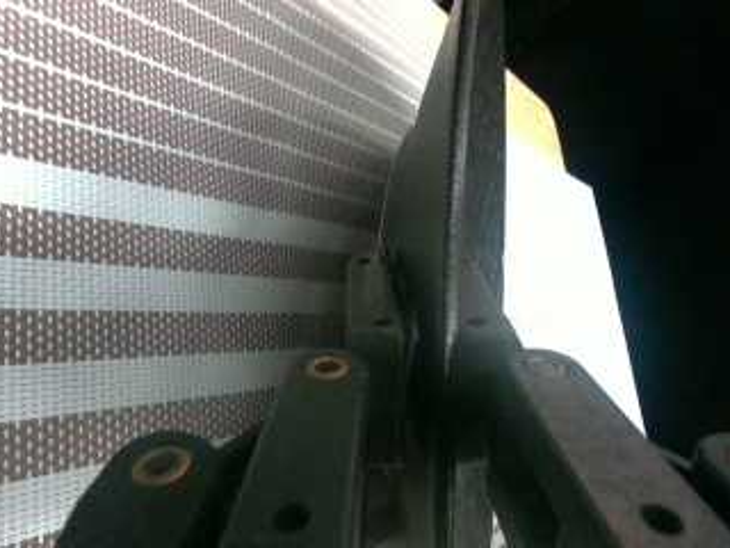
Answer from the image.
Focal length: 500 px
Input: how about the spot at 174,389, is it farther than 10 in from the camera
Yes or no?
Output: No.
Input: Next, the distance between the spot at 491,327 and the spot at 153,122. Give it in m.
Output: 0.109 m.
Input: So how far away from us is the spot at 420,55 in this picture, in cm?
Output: 28.4 cm.
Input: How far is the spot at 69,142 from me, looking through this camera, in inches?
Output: 4.6 in.
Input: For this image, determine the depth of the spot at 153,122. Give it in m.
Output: 0.137 m.
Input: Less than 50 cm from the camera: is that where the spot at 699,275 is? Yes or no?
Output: No.
